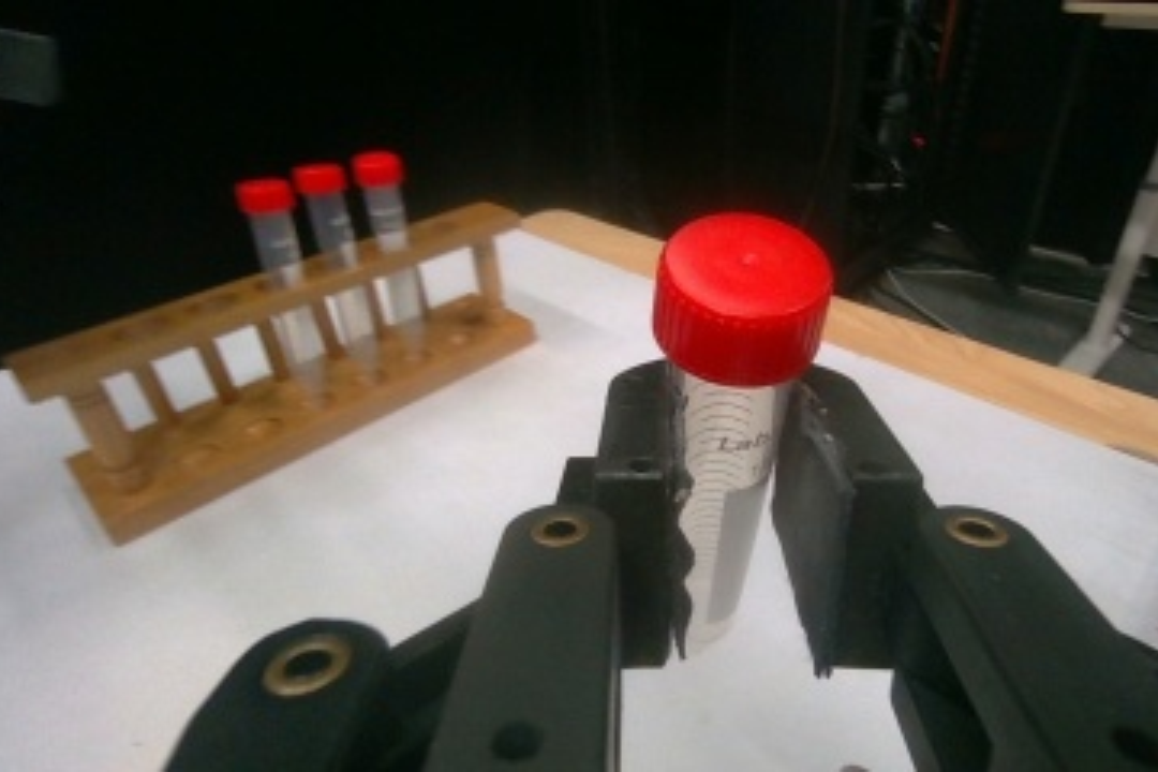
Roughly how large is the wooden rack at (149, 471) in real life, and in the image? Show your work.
True size: about 21.7 cm
Edge pixels: (87, 441), (503, 306)
Apparent size = sqrt((503 - 87)^2 + (441 - 306)^2) = 437 px
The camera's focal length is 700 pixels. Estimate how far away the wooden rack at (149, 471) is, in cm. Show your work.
Distance from the camera = focal length * true size / apparent size = 700 * 21.7 / 437 = 34.8 cm
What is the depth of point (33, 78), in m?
0.265
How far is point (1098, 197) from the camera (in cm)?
186.2
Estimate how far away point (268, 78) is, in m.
1.047
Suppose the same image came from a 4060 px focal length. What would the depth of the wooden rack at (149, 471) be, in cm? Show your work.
Distance from the camera = focal length * true size / apparent size = 4060 * 21.7 / 437 = 201.6 cm
